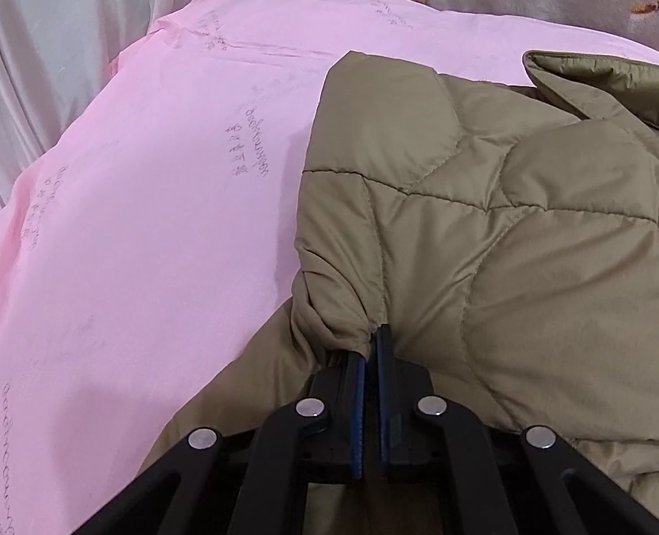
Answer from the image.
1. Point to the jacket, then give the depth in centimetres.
<571, 289>, 10.0cm
